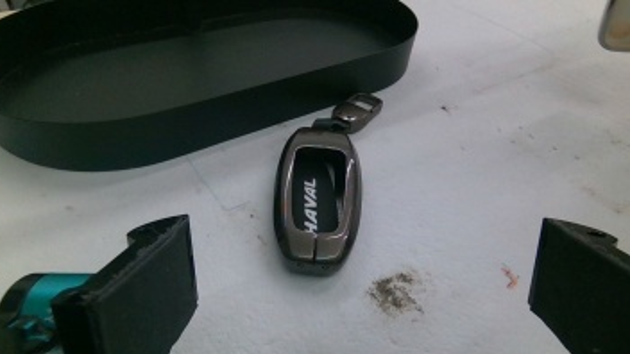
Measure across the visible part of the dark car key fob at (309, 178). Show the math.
True size ≈ 4.0 cm
Endpoints: (279, 173), (360, 188)
Size in pixels = sqrt((360 - 279)^2 + (188 - 173)^2) = 82 px
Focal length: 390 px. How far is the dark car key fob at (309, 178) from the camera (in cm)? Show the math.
Depth = focal length * true size / size in pixels = 390 * 4.0 / 82 = 19.0 cm
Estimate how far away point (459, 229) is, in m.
0.194
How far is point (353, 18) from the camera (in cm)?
35.1
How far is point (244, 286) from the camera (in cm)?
16.3
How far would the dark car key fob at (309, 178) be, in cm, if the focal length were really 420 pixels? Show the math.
Depth = focal length * true size / size in pixels = 420 * 4.0 / 82 = 20.5 cm
